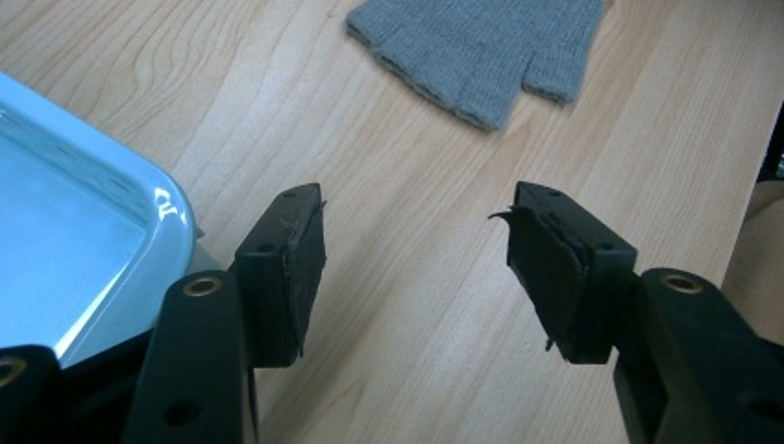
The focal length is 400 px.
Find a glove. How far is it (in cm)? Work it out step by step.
Pixel: (466, 49)
Edge pixels: (381, 64), (585, 64)
Size in pixels = 585 − 381 = 204 px
Actual size ≈ 10.7 cm
Depth = focal length × actual size ÷ size in pixels = 400 × 10.7 ÷ 204 = 21.0 cm
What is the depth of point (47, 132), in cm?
8.2
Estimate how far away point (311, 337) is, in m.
0.157
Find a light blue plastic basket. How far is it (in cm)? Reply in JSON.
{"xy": [98, 228], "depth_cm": 15.3}
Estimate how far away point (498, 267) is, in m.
0.178
